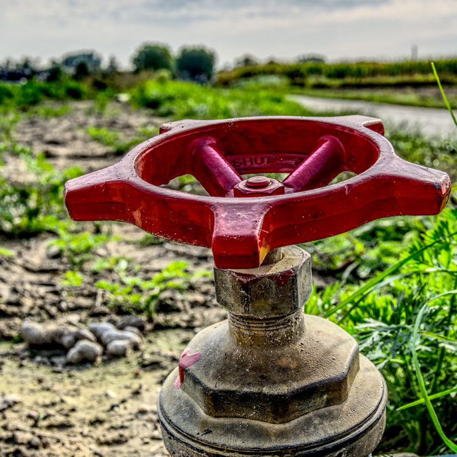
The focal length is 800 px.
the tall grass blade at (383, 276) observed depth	31.7 cm.
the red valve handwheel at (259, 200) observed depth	24.8 cm.
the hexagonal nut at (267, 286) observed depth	27.4 cm.
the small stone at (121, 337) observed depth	43.5 cm.
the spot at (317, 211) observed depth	25.0 cm.
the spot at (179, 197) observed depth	25.3 cm.
